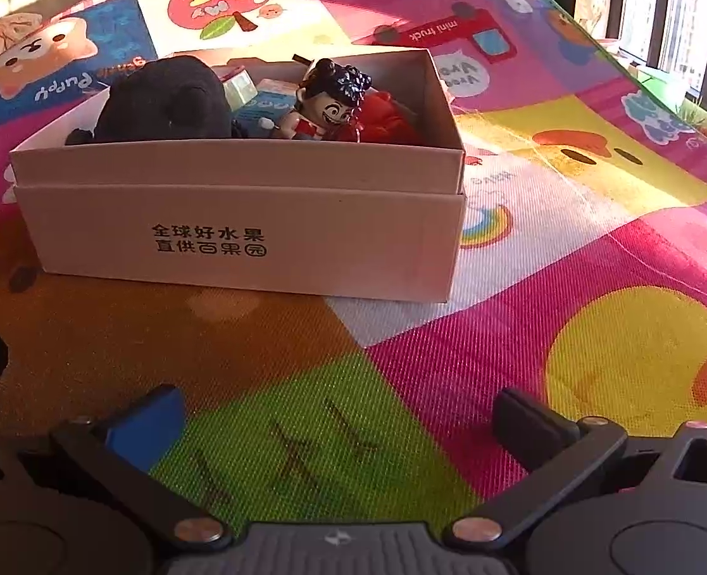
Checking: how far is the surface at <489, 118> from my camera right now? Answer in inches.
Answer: 15.5
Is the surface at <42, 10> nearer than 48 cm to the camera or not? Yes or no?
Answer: no
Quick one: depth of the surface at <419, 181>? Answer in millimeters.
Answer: 162
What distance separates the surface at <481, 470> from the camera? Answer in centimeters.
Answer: 13.7
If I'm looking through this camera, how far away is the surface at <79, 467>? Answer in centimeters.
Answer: 6.8
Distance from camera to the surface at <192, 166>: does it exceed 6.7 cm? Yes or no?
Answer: yes
